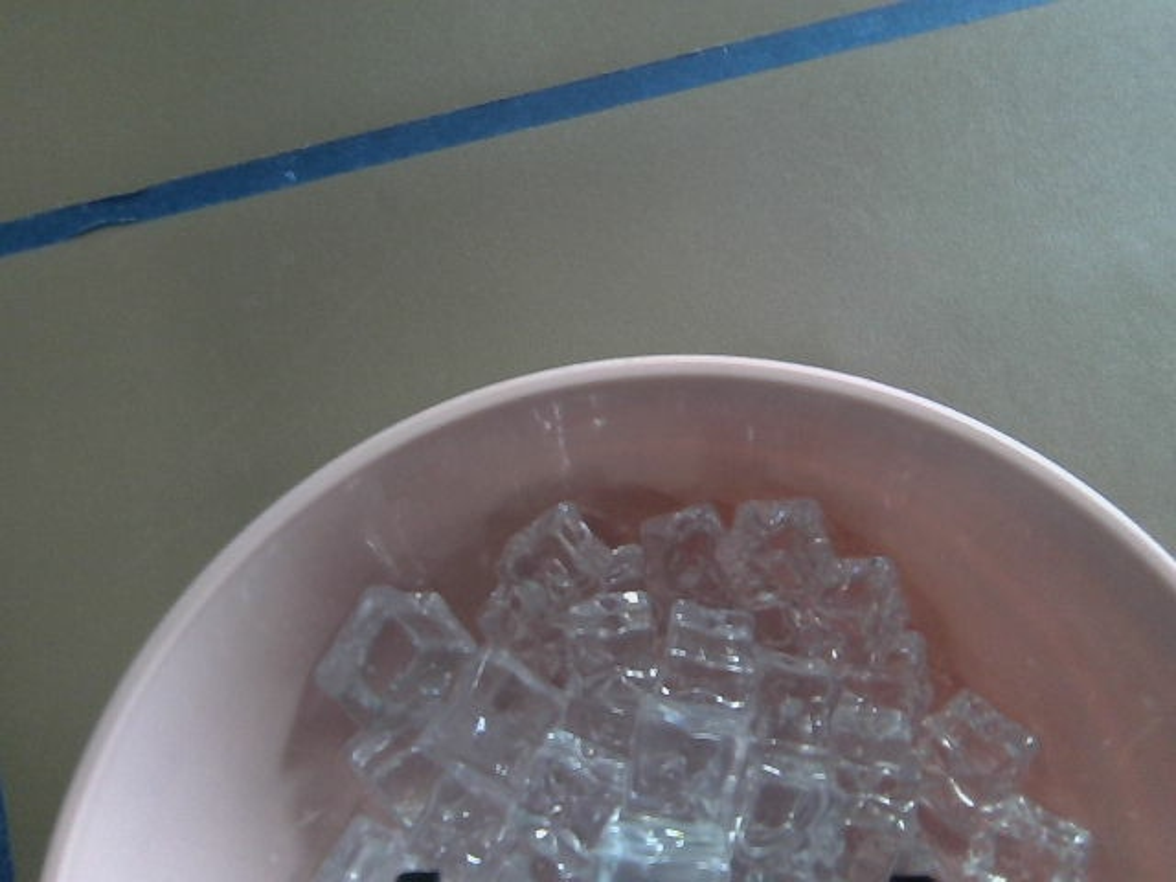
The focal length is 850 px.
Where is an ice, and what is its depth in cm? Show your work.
Pixel: (394, 660)
Endpoints: (357, 718), (436, 595)
Size in the image = sqrt((436 - 357)^2 + (718 - 595)^2) = 146 px
True size ≈ 3.2 cm
Distance = focal length * true size / size in the image = 850 * 3.2 / 146 = 18.6 cm
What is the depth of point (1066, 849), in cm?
17.6
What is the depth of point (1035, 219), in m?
0.236
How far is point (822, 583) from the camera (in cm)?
19.0
